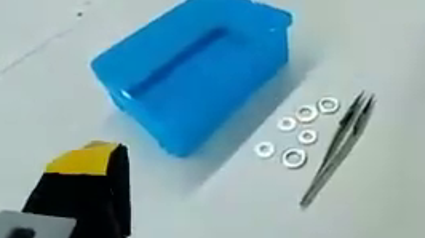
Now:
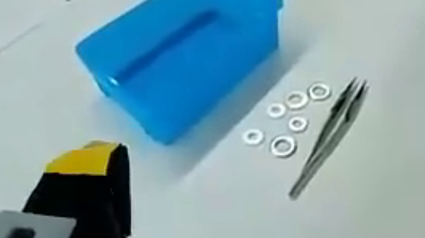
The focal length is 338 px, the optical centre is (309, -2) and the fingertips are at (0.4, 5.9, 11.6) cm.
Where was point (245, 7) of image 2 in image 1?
[255, 23]
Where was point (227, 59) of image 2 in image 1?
[239, 75]
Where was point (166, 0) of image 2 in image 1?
[179, 17]
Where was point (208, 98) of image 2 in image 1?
[220, 111]
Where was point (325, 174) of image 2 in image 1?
[334, 185]
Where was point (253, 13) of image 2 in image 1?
[263, 29]
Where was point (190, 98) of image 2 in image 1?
[203, 111]
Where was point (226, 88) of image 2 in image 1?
[237, 102]
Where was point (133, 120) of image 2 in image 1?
[147, 133]
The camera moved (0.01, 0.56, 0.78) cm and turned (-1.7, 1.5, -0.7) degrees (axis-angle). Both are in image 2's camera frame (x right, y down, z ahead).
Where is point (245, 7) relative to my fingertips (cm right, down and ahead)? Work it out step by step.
In image 1: (255, 23)
Lens distortion: small
With the camera's turn undone = (255, 23) rotated by (1.7, -1.5, 0.7) degrees = (246, 12)
Shift in y = 12 − 7 = 5 px, too small to triangulate
Estimated depth ≈ 33.9 cm
Right of the camera = (x − centre x) × depth ÷ focal length = (245 − 309) × 33.9 ÷ 338 = -6.4 cm
Down from the camera = (y − centre y) × depth ÷ focal length = (7 − (-2)) × 33.9 ÷ 338 = 0.9 cm
Offset = (right, down, depth) − fingertips = (-6.4, 0.9, 33.9) − (0.4, 5.9, 11.6) = (-6.8, -5.0, 22.3) cm
Would the fingertips close on that exact spot? no
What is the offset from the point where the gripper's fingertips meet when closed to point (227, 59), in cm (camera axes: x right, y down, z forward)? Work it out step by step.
In image 1: (239, 75)
Lens distortion: small
With the camera's turn undone = (239, 75) rotated by (1.7, -1.5, 0.7) degrees = (229, 64)
Shift in y = 64 − 59 = 5 px, too small to triangulate
Estimated depth ≈ 26.5 cm
Right of the camera ≈ -6.6 cm
Down from the camera ≈ 5.0 cm
Offset = (right, down, depth) − fingertips = (-6.6, 5.0, 26.5) − (0.4, 5.9, 11.6) = (-7.0, -0.9, 14.9) cm
Would the fingertips close on that exact spot? no
